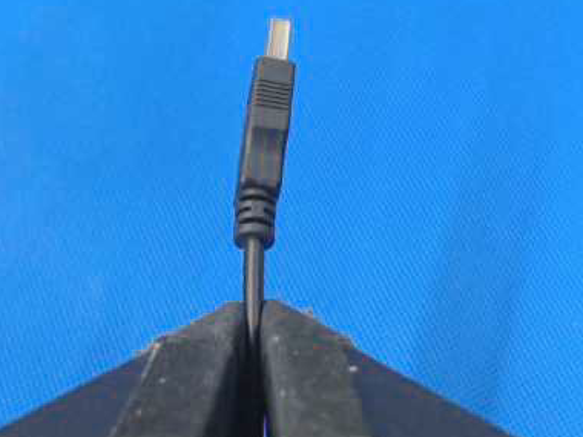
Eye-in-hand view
Input: Can you tell how far the plug at 269,106 is from the camera? Use centimeters. Digits only.
Output: 16.6
